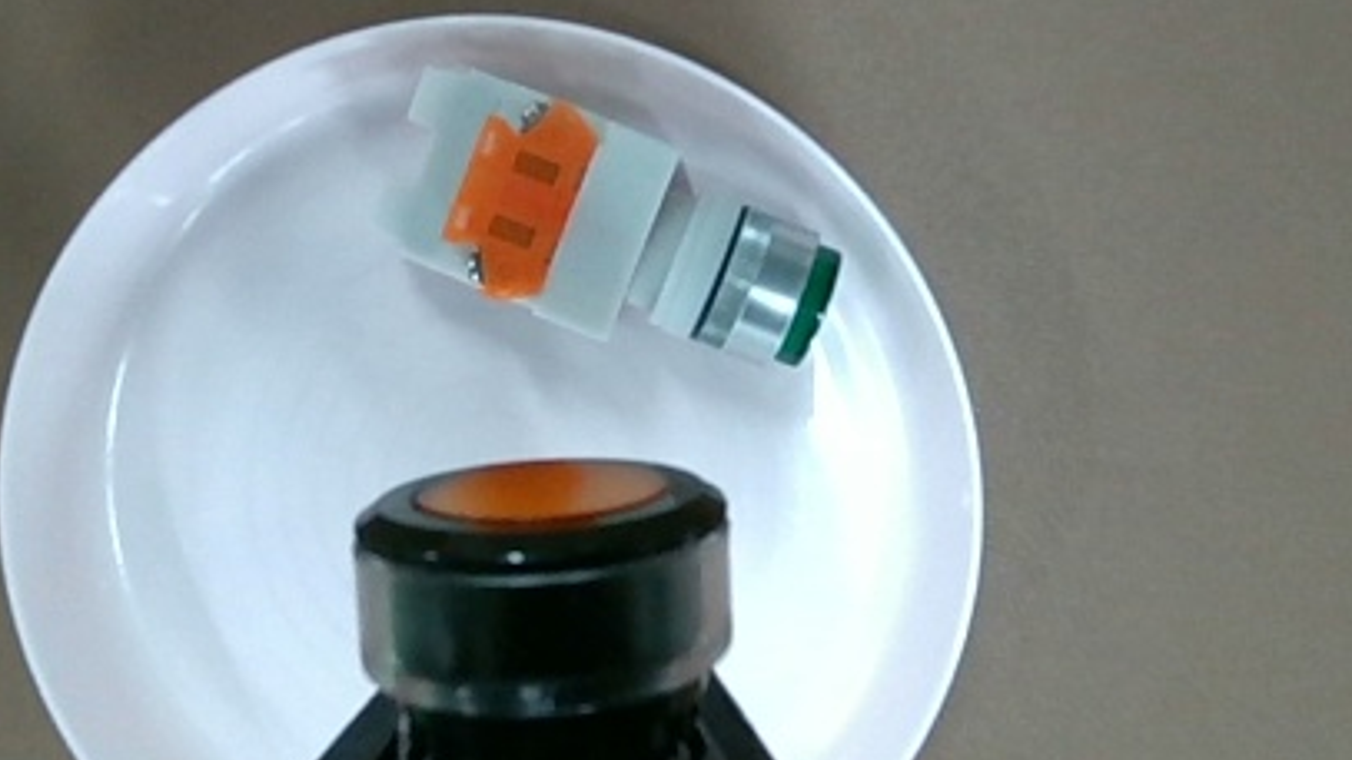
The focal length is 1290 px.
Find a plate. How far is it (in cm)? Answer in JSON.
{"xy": [240, 363], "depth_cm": 25.6}
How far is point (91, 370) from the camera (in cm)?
25.1
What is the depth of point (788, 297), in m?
0.23
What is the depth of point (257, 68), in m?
0.25
